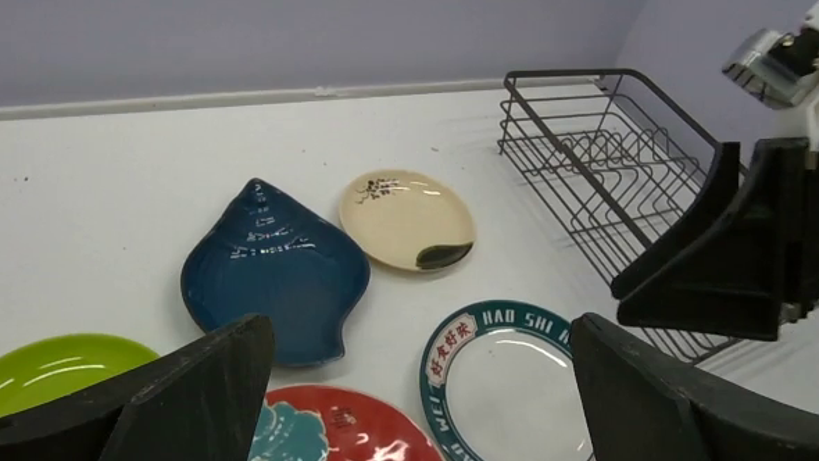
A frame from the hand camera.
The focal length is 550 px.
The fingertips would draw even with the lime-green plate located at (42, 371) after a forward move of four inches.
